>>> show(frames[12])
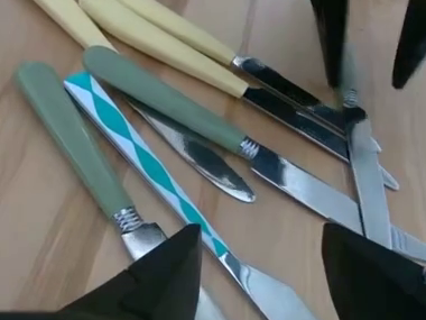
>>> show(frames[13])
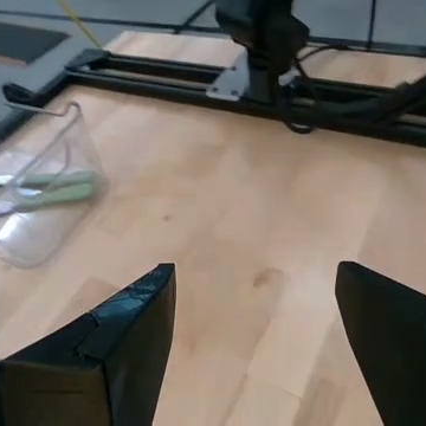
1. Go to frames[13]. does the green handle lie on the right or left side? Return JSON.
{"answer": "left"}
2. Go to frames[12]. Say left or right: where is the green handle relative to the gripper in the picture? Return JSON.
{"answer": "left"}
